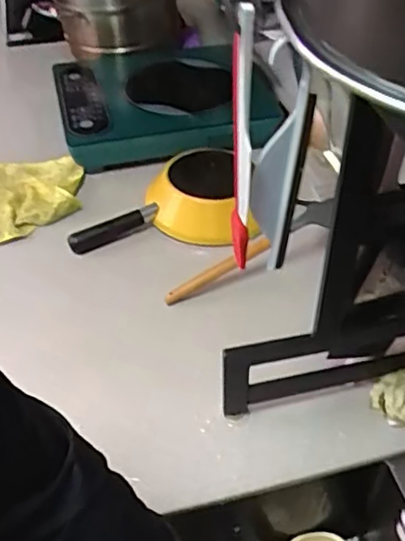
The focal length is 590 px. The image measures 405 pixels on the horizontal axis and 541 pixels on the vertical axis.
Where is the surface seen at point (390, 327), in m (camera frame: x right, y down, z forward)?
(0.219, 0.066, 0.676)

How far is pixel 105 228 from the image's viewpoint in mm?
944

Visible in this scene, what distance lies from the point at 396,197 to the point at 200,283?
1.134 ft

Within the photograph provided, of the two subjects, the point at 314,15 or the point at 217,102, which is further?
the point at 217,102

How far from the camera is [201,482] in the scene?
66.1 cm

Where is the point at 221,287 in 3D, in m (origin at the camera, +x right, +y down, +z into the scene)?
(0.029, 0.025, 0.868)

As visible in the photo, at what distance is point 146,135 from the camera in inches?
44.41

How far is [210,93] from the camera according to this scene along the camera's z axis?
120.9cm

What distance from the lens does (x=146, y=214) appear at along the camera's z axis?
96.3cm

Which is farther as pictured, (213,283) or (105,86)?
(105,86)

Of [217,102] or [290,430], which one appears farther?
[217,102]

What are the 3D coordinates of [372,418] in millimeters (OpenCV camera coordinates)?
(209, 182, 707)

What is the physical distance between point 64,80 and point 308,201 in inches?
21.65

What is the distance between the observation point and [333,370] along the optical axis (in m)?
0.712

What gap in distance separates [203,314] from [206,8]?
97.4cm

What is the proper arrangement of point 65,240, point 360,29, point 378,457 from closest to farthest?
point 360,29
point 378,457
point 65,240

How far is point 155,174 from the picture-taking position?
111.1cm

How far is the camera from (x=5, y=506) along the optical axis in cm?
33.5

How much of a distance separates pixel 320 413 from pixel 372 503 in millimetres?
145

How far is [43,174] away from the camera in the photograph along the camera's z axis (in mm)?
1085

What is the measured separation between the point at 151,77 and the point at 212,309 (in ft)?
2.379

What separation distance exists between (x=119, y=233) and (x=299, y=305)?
1.026 ft

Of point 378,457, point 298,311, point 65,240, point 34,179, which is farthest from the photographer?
point 34,179
